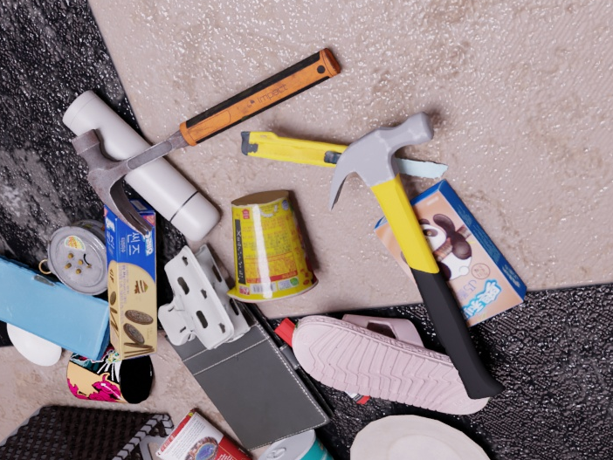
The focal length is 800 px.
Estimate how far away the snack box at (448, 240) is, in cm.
85.8
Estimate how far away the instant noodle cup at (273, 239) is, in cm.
92.9
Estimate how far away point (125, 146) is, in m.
0.952
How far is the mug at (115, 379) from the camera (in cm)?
119.3
